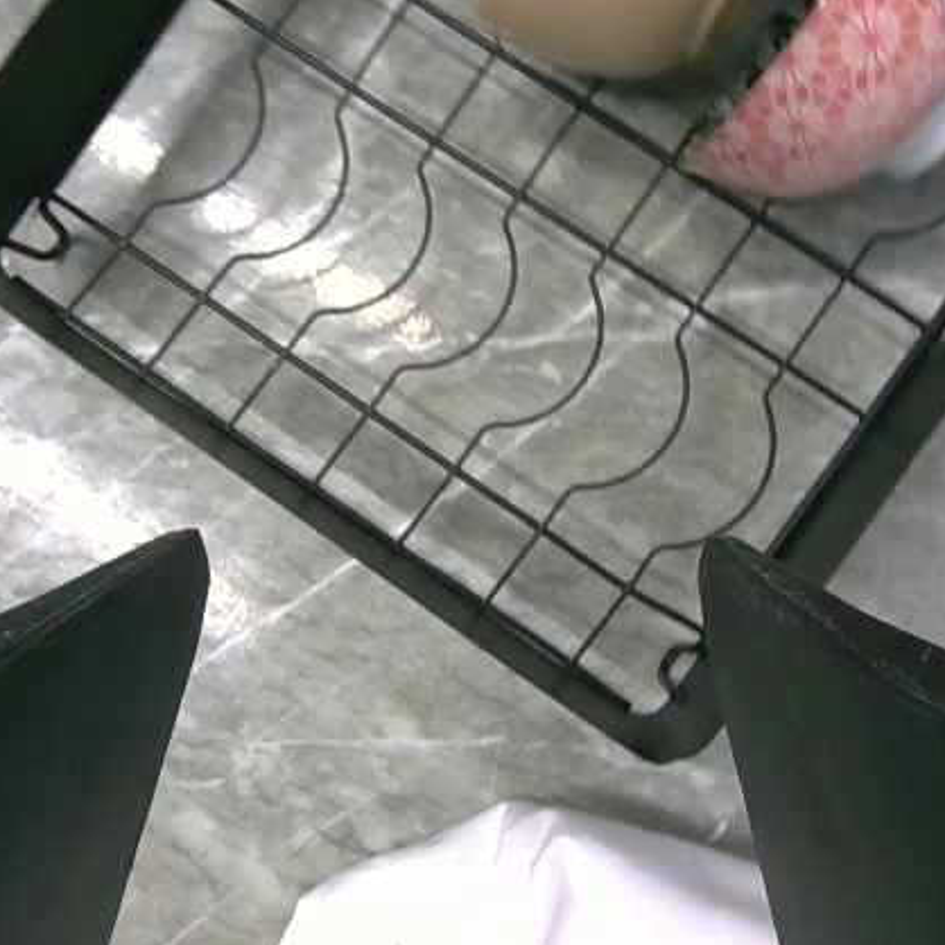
Q: Do we move right or left to line up with the pink patterned bowl located at 900,59?
A: right
Q: Along the approach axis only, how far from the fingertips to the pink patterned bowl located at 900,59? Report lengths in mm.
A: 128
Q: How much left-right adjustment before the fingers are lined up with the white cloth located at 530,900? Report lengths in mm. Use signs: + is right.
A: +22
